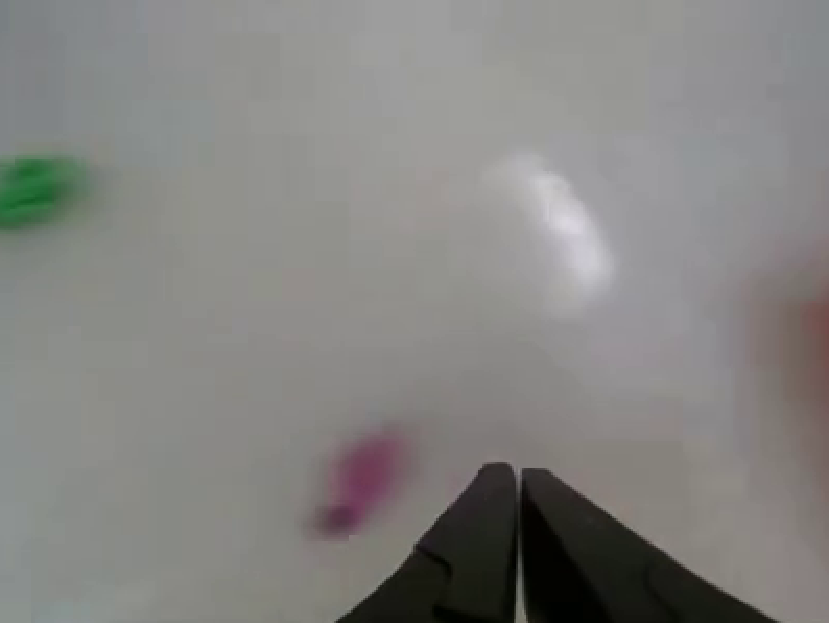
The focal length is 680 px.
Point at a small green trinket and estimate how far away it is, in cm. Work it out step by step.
Pixel: (28, 187)
Edge pixels: (20, 157), (26, 223)
Size in pixels = sqrt((26 - 20)^2 + (223 - 157)^2) = 66 px
Physical size ≈ 2.3 cm
Depth = focal length * physical size / size in pixels = 680 * 2.3 / 66 = 23.7 cm
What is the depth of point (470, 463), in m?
0.212
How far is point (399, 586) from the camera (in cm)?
6.7
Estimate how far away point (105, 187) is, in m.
0.224
